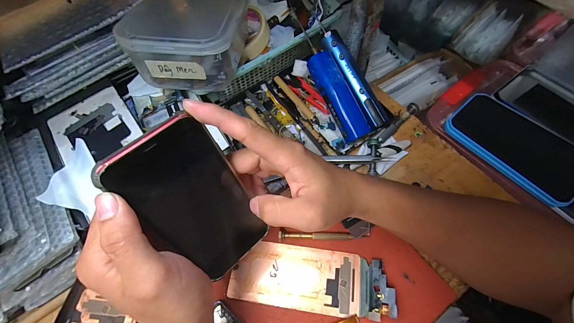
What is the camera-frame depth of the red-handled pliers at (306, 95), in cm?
41.4
